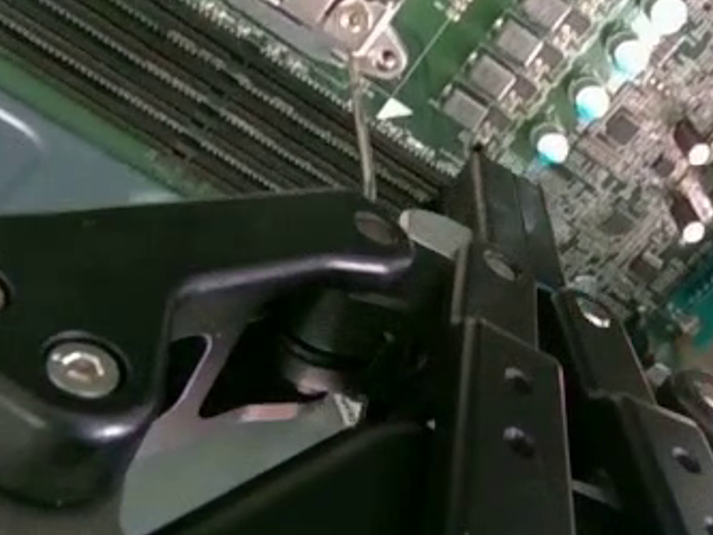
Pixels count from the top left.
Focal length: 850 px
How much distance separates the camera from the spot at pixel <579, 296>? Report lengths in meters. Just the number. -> 0.124
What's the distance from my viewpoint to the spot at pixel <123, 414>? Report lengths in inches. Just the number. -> 2.8
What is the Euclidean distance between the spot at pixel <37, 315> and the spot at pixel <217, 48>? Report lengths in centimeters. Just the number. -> 14.3
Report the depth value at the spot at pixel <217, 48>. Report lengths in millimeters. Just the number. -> 207
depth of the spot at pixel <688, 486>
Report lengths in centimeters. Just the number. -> 8.4
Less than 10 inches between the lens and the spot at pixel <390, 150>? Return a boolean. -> True
